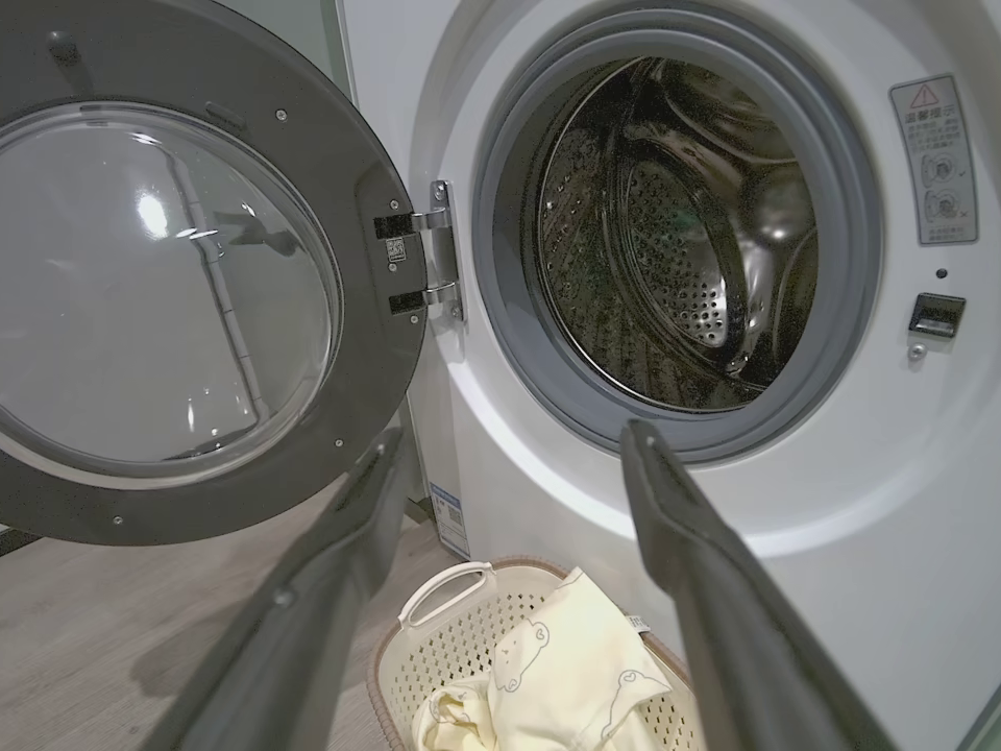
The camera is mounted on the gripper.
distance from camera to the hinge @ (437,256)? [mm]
519 mm.
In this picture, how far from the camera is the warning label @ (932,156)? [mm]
Maybe 244 mm.
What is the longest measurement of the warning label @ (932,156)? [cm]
Probably 8.2 cm.
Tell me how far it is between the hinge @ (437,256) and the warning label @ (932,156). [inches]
Best guess: 15.6 in.
